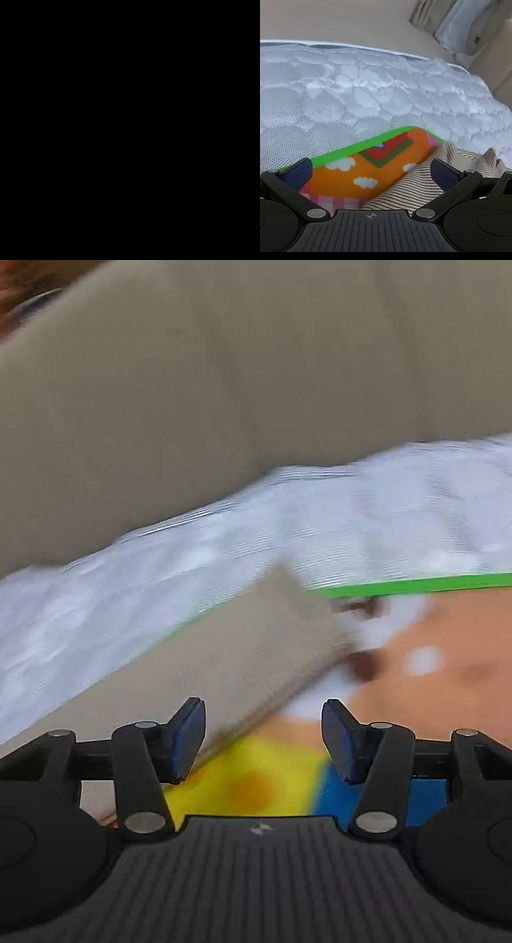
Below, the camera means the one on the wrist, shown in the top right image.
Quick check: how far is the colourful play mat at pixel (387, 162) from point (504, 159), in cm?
36.6 cm
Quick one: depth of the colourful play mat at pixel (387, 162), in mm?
254 mm
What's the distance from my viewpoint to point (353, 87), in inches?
13.0 in
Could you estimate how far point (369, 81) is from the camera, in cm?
36.3 cm
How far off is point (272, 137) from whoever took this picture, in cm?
20.2 cm
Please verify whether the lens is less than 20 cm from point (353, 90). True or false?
false
